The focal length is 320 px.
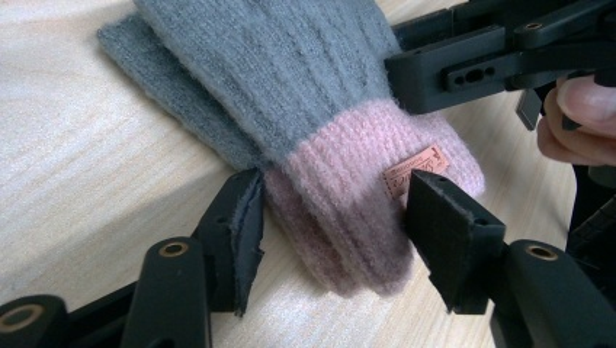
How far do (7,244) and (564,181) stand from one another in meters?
0.337

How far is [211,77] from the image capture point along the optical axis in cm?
10.1

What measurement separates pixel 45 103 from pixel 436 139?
0.133m

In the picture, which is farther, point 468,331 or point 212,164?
point 468,331

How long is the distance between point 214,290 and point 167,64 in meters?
0.075

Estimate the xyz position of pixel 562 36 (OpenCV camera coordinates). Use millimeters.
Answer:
(82, -44, 100)

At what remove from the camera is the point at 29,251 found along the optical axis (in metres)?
0.077

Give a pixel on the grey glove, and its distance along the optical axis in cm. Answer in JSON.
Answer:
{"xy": [291, 65], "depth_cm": 11.0}

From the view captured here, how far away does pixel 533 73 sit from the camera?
0.349ft

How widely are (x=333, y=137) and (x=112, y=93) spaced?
0.234 ft

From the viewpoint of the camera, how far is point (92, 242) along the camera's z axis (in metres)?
0.084

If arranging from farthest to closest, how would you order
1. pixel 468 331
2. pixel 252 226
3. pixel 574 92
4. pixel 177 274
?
pixel 468 331, pixel 574 92, pixel 252 226, pixel 177 274

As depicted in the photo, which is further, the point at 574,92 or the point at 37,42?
the point at 574,92

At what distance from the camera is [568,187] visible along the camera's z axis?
0.850 ft

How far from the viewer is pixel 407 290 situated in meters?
0.137

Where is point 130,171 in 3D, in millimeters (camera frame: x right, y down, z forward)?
(-53, -1, 93)

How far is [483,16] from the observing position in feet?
0.487

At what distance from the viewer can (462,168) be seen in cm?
12.0
